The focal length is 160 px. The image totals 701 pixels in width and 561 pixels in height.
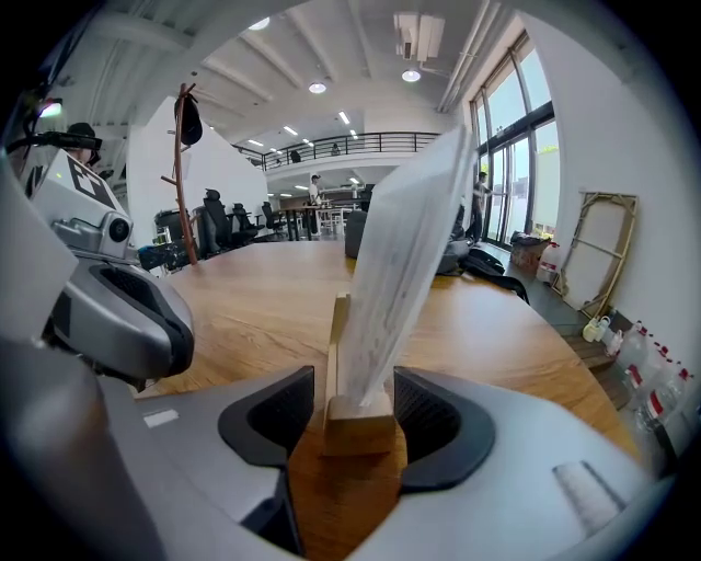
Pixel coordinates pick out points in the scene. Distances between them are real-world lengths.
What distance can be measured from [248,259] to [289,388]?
0.565m

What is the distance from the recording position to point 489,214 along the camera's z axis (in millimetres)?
3122

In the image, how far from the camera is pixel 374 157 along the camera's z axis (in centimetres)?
428.0

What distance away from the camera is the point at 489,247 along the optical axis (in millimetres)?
2993

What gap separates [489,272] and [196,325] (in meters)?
0.531

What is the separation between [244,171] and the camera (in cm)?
340.6

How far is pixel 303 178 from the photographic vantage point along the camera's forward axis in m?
4.743

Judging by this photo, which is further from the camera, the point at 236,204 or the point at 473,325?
the point at 236,204

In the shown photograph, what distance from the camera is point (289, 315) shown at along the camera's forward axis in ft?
0.696

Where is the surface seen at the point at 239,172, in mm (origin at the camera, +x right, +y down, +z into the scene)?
(-2754, -2826, 3239)

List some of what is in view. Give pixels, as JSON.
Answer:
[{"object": "card stand", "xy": [359, 427]}]

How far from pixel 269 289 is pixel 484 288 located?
15.75 inches

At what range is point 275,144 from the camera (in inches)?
170.00

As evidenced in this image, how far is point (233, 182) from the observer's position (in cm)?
311.2

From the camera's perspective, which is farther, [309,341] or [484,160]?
[484,160]

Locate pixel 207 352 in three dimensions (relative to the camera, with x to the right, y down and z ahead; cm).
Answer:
(-15.6, 7.4, 14.2)

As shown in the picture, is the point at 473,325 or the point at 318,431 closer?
the point at 318,431

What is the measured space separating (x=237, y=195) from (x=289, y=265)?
14.187 ft
